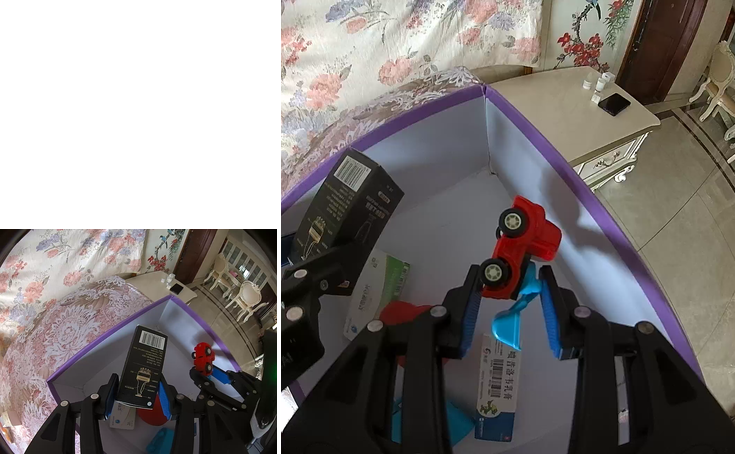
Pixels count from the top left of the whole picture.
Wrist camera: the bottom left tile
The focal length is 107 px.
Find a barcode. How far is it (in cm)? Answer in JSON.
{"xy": [151, 339], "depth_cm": 11.2}
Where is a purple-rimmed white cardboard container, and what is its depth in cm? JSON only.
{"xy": [110, 334], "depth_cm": 13.2}
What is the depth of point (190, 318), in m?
0.174
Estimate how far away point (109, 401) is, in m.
0.077
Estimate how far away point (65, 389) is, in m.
0.121
